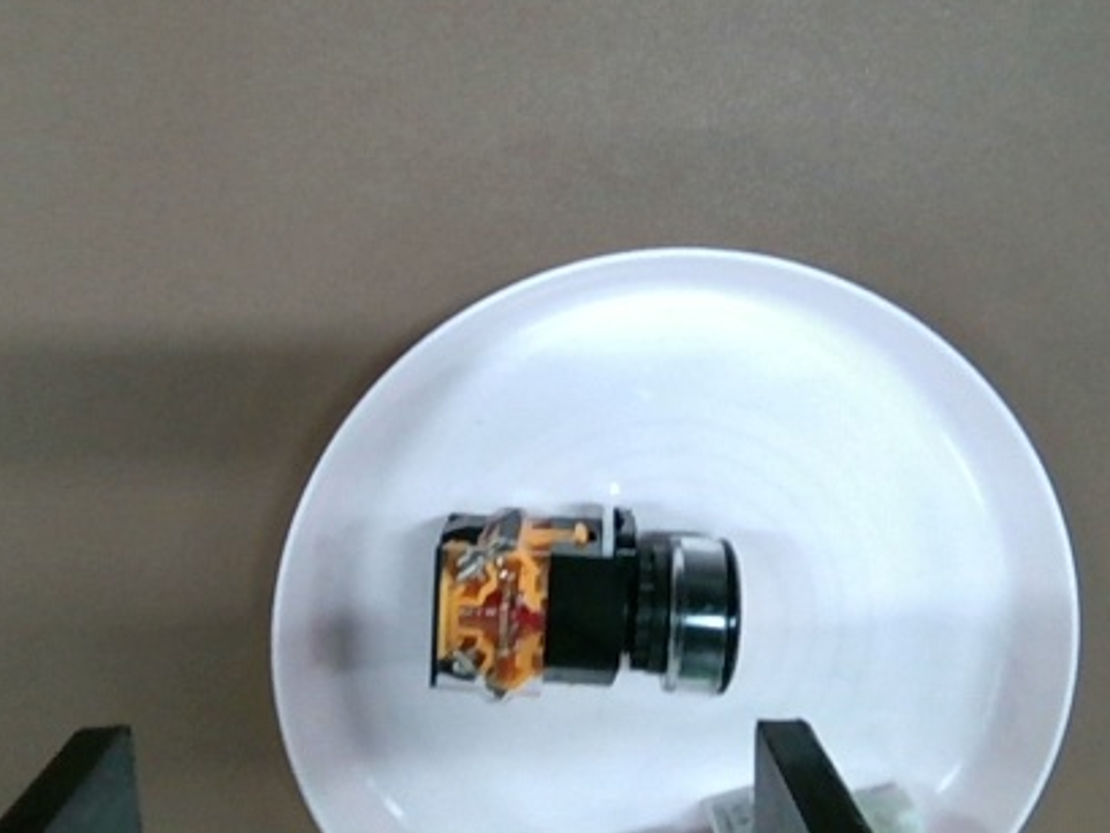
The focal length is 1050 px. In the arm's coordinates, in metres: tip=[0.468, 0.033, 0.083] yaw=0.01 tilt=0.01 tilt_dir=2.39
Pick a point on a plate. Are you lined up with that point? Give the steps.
Plate: at (739, 397)
Spot straight below the gripper: (462, 603)
Error right in the image ≈ 0.064 m
Error up in the image ≈ 0.041 m
Image right, in the arm's axes = (cos(yaw), sin(yaw)) = (cos(0.01), sin(0.01)) = (1.000, 0.010)
Image up, in the arm's axes = (-sin(yaw), cos(yaw)) = (-0.010, 1.000)
Move = error right × image right + error up × image up = 0.064 × (1.000, 0.010) + 0.041 × (-0.010, 1.000) = (0.064, 0.042) m
New position = tip + move = (0.468, 0.033) + (0.064, 0.042) = (0.532, 0.075) m
Distance to move = √(0.064² + 0.042²) = 0.077 m
Lined up (within 0.02 m)? 0.077 ≥ 0.02, so no
